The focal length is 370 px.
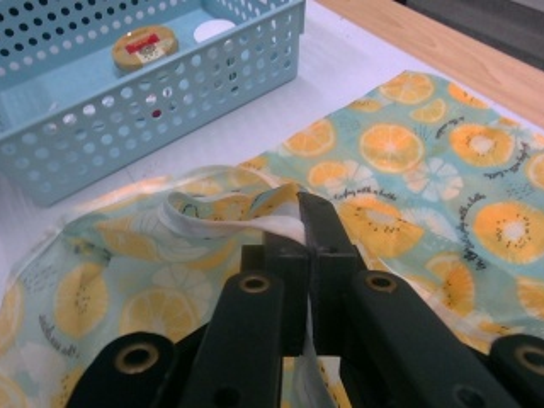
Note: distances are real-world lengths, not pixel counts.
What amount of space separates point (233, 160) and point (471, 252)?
0.192 meters

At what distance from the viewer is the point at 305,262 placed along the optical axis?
0.272 ft

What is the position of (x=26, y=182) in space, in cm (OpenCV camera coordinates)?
(-18.5, -1.6, 27.1)

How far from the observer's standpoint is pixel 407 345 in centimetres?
5.6

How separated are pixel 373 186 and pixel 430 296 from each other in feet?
0.304

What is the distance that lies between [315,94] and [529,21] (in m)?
1.534

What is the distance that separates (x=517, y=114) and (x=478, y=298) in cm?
21.3

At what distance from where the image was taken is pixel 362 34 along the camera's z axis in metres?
0.410

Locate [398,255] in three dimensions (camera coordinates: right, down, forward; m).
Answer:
(0.085, 0.035, 0.251)

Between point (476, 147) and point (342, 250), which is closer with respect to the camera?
point (342, 250)

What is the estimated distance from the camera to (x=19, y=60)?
0.385 meters

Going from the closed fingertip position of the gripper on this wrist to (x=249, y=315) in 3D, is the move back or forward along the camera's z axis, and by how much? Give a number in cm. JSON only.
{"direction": "back", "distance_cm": 4.9}

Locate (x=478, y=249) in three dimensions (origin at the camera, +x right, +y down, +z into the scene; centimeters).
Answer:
(13.9, 3.0, 25.2)

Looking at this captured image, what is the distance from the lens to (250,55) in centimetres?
31.5

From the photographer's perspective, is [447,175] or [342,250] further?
[447,175]

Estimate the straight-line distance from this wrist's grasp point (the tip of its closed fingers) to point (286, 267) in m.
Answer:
0.031

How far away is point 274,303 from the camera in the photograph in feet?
0.219

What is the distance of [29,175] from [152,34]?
207mm

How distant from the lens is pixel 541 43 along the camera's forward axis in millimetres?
1393

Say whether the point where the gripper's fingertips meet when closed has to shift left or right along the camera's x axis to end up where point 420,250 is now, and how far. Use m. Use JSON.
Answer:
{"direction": "right", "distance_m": 0.094}

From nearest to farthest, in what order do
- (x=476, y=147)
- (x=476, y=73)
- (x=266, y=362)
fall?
(x=266, y=362)
(x=476, y=147)
(x=476, y=73)

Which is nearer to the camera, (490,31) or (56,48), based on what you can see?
(56,48)

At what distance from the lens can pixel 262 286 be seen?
0.073 metres

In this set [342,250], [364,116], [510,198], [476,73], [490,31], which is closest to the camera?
[342,250]

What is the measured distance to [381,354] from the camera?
5.8cm

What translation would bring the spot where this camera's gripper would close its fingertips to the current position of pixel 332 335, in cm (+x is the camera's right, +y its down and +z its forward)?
(0.7, 2.2, -3.3)

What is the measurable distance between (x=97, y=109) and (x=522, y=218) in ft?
1.016
